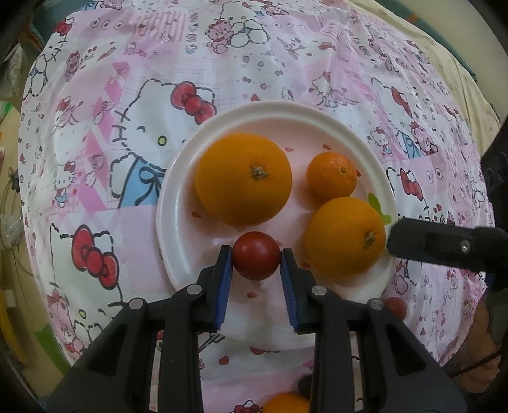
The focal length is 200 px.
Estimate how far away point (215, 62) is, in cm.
17.4
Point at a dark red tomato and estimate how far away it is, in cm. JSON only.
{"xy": [256, 253], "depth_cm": 10.9}
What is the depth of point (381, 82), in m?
0.222
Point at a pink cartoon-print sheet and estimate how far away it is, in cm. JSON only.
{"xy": [126, 78], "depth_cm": 13.8}
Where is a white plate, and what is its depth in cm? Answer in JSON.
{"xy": [191, 238], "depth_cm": 12.7}
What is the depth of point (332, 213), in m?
0.122
